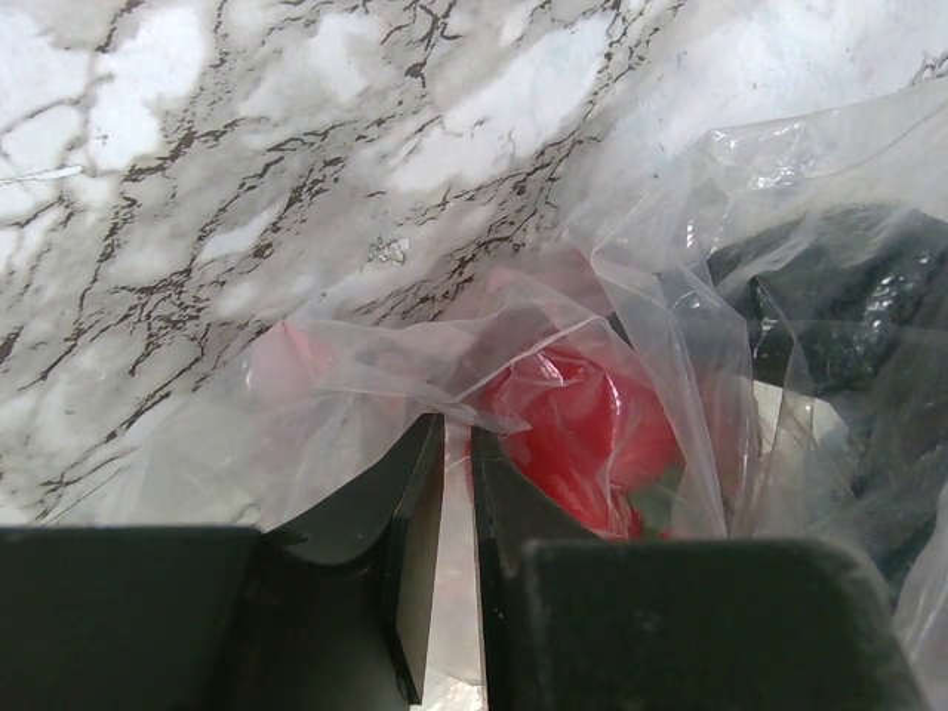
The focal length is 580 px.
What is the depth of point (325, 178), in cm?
13.2
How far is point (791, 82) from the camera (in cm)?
21.2
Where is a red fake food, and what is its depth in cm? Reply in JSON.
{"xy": [597, 443], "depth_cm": 15.5}
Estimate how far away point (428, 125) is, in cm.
14.1
